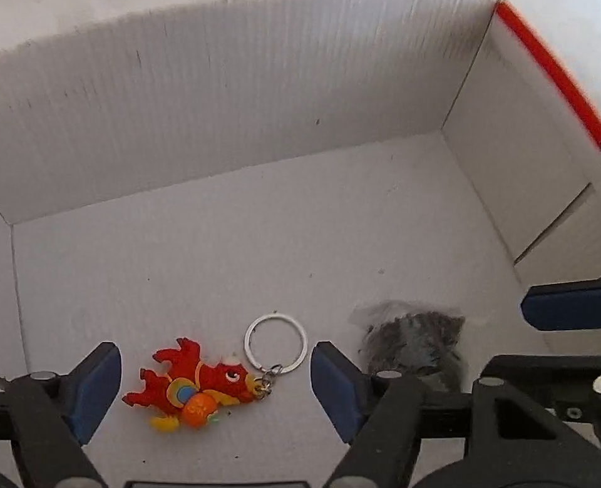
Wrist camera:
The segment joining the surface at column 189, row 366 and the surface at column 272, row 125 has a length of 12.9cm.
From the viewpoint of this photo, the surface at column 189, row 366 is 19.6cm away.
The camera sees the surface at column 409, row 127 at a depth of 28.5cm.
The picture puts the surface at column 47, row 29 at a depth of 31.1cm.
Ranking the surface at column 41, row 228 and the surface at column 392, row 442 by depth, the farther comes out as the surface at column 41, row 228.
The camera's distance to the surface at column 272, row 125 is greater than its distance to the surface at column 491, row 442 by 16.7cm.
